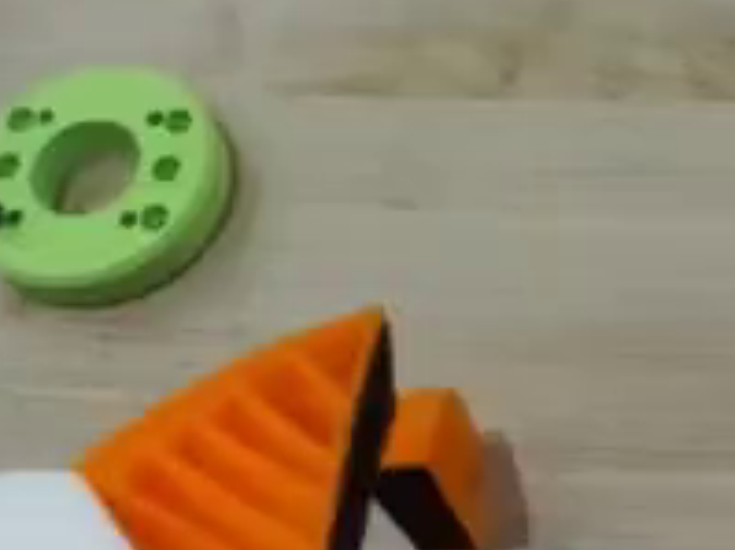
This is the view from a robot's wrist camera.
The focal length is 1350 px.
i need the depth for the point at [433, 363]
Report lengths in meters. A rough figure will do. ~0.45 meters
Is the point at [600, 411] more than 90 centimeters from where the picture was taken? No
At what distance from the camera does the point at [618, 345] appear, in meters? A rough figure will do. ~0.44 meters
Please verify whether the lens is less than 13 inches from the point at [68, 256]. No
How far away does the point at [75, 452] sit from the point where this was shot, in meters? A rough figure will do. ~0.46 meters
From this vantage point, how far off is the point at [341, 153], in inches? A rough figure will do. ~19 inches
